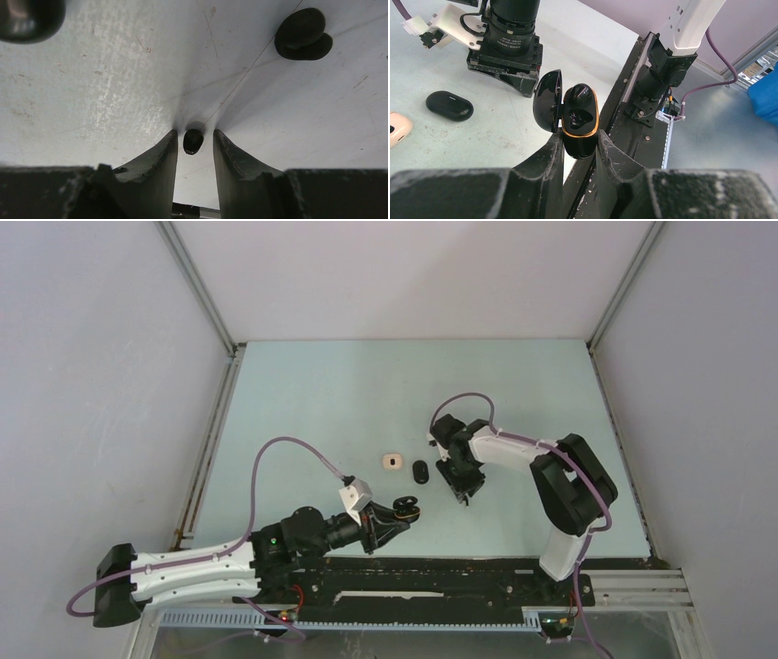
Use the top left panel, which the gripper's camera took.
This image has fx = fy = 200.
Where along the depth axis is the table located at (115, 91), counting from the camera in inches? Round it. Tell me briefly.
5 in, roughly.
Estimate how far from the lens the small black earbud located at (193, 140) is. (Unit: inches) Round it. Tell me briefly.
Around 6 in.
